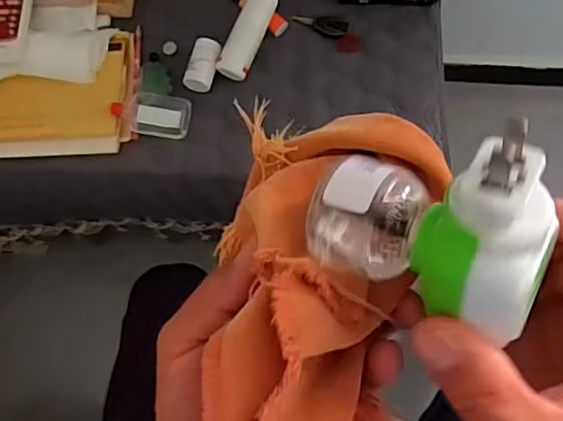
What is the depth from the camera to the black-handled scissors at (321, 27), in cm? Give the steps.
Edges: (293, 21), (348, 21)
Actual size across the view: about 6.9 cm
Size in pixels = 348 - 293 = 55 px
Focal length: about 570 px
Distance from the camera = focal length * actual size / size in pixels = 570 * 6.9 / 55 = 71.5 cm
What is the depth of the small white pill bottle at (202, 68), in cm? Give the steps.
Edges: (210, 38), (194, 91)
Actual size across the view: about 6.8 cm
Size in pixels = sqrt((210 - 194)^2 + (91 - 38)^2) = 55 px
Distance from the camera = focal length * actual size / size in pixels = 570 * 6.8 / 55 = 70.5 cm
